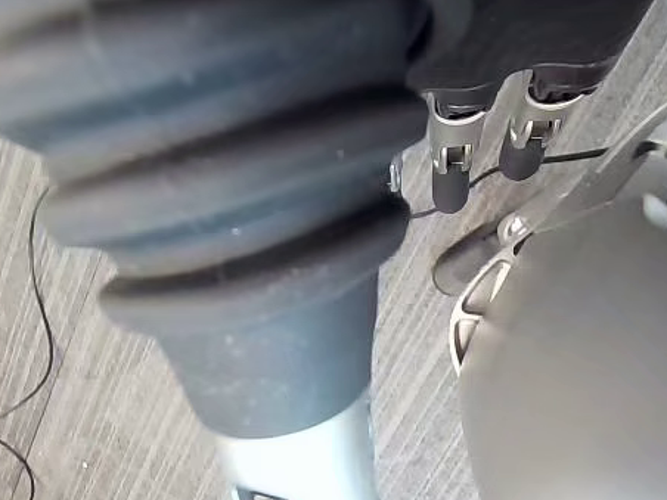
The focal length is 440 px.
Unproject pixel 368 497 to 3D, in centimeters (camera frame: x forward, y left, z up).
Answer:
(7.5, -0.6, -4.4)

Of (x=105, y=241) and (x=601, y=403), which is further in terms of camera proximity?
(x=601, y=403)

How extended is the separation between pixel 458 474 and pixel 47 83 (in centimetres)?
74.5

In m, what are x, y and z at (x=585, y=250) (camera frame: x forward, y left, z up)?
(0.104, -0.057, 0.000)

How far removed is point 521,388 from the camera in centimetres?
8.7

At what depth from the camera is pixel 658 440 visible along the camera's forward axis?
0.06m

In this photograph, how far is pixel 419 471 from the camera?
0.67 m

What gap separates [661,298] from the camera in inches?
2.89

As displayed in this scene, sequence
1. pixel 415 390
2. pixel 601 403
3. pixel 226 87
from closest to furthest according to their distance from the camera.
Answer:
pixel 226 87 < pixel 601 403 < pixel 415 390

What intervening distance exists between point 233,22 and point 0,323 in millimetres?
985

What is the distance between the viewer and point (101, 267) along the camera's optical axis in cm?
75.2

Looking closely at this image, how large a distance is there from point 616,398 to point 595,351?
1.1cm

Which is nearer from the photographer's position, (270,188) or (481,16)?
(270,188)

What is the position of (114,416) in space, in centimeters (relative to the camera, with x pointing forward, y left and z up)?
(76.6, 39.6, -30.1)

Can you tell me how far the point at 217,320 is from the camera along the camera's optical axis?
4.5 centimetres

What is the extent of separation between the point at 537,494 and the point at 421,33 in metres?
0.07

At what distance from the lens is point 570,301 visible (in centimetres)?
9.3

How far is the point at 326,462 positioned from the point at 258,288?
0.03 m

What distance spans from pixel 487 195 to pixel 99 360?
0.69 m

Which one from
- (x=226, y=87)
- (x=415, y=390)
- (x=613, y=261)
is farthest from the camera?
(x=415, y=390)

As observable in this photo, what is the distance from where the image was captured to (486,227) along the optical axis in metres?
0.61

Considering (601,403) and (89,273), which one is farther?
(89,273)

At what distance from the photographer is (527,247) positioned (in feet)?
0.48
